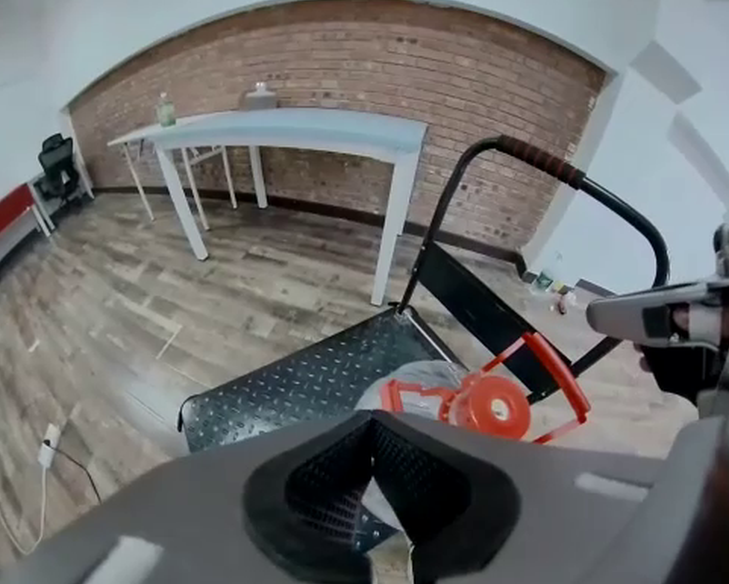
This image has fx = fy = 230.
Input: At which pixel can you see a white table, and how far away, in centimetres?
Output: (281, 135), 63.3 centimeters
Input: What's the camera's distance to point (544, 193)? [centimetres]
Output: approximately 114.4 centimeters
